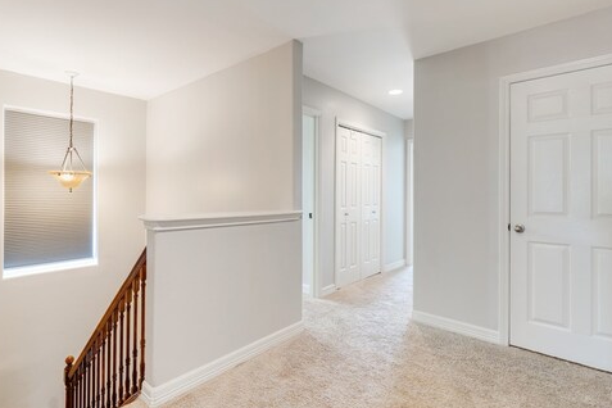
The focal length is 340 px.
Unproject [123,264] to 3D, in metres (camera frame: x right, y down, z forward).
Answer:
(-2.29, 0.76, 4.19)

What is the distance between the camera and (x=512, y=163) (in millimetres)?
2587

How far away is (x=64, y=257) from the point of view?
379cm

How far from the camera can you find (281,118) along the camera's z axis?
2.74 m

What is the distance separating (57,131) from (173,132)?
4.16 ft

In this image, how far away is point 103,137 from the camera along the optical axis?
404 centimetres

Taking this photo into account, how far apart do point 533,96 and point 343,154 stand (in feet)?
6.72

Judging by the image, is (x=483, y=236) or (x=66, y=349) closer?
(x=483, y=236)

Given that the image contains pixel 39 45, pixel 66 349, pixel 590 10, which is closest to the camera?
pixel 590 10

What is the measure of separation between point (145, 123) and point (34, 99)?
122cm

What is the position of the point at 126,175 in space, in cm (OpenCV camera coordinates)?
(-231, -37, 426)

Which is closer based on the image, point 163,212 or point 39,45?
point 39,45

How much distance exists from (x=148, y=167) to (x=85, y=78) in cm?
125

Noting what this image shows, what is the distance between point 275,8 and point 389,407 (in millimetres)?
2467

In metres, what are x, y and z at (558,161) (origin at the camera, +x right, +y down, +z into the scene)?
(1.72, -0.30, 2.42)

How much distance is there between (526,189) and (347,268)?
2207mm

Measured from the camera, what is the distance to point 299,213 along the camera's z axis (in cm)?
274

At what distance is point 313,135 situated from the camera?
3872mm

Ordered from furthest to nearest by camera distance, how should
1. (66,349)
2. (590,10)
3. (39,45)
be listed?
1. (66,349)
2. (39,45)
3. (590,10)

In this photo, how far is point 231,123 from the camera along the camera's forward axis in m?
3.21

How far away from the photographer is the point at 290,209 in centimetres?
274

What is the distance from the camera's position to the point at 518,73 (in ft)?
8.33
